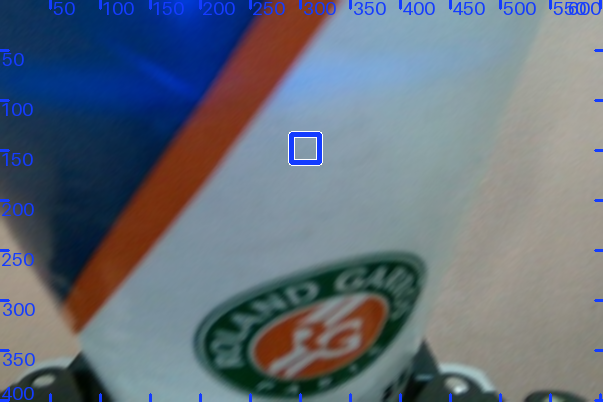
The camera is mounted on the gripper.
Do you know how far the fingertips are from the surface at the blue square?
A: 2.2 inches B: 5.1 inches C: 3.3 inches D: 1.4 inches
B
